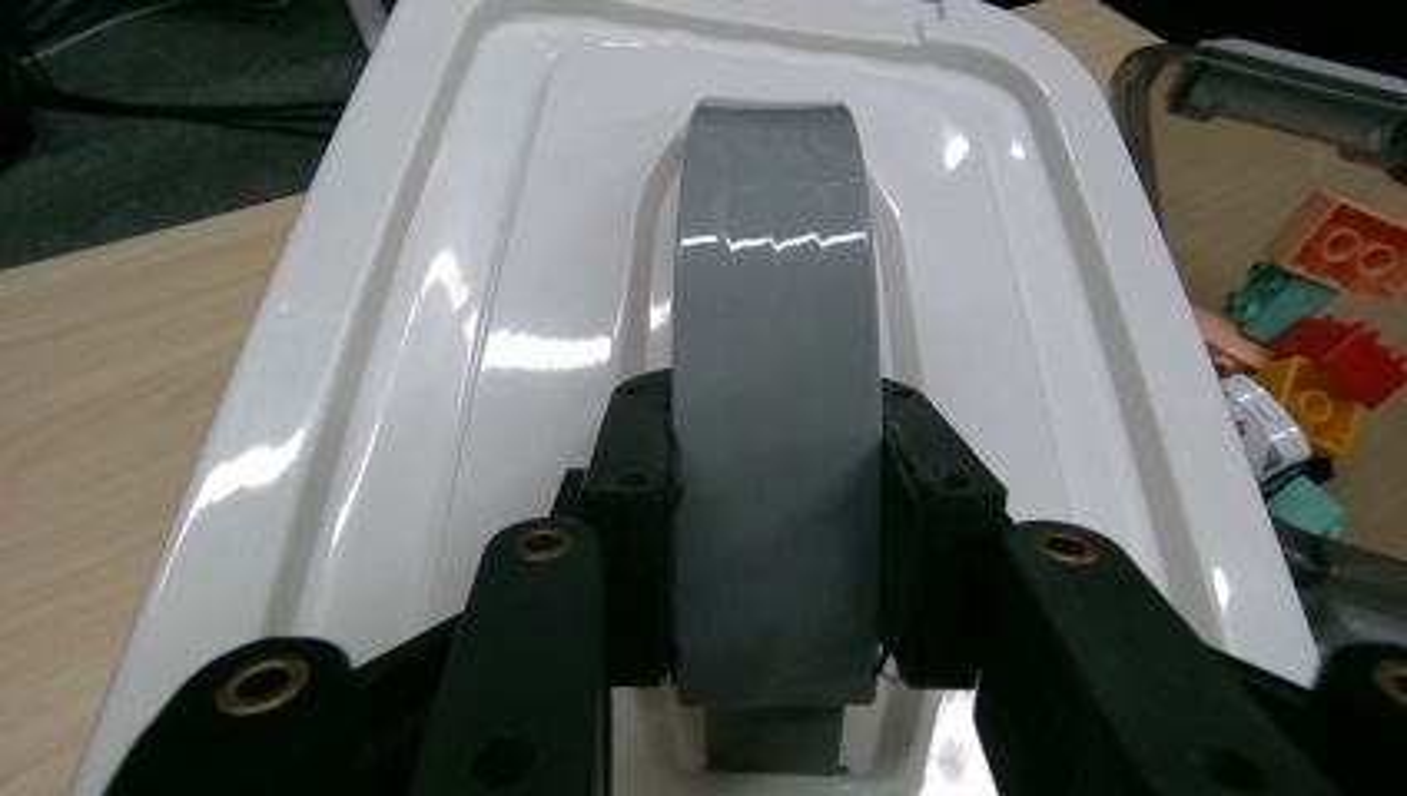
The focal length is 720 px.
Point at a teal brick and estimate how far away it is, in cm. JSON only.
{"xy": [1275, 296], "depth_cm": 31.4}
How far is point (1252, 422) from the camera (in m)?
0.27
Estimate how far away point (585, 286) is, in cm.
16.9
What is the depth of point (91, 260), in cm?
33.6
